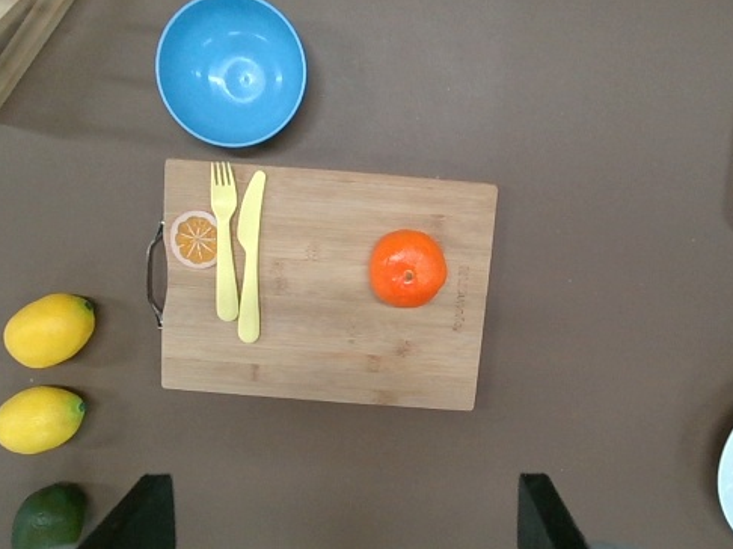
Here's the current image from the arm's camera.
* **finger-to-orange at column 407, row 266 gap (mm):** 377
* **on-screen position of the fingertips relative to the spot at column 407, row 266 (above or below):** below
